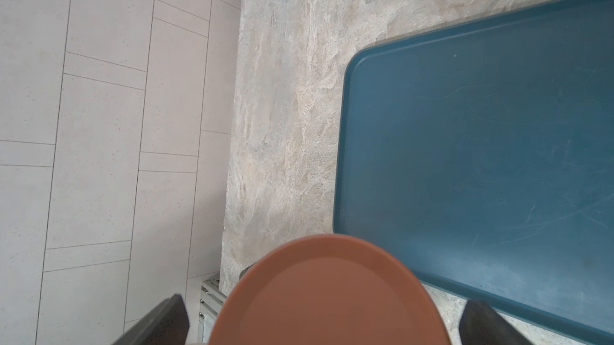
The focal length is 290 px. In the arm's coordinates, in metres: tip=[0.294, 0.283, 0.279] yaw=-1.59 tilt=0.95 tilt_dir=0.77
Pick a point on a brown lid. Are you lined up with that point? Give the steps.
Brown lid: at (373, 334)
Spot straight below the gripper: (323, 312)
Offset right in the picture ≈ 0.017 m
Offset up in the picture ≈ -0.002 m
Picture right, in the arm's axes = (cos(yaw), sin(yaw)) = (cos(-1.59), sin(-1.59)) = (-0.019, -1.000)
Picture up, in the arm's axes = (-sin(yaw), cos(yaw)) = (1.000, -0.019)
Move = offset right · picture right + offset up · picture up = 0.017 · (-0.019, -1.000) + (-0.002) · (1.000, -0.019) = (-0.002, -0.017) m
New position = tip + move = (0.294, 0.283) + (-0.002, -0.017) = (0.292, 0.266) m
Length of the move = √((-0.002)² + (-0.017)²) = 0.017 m
Lined up (within 0.02 m)? 0.017 < 0.02, so yes
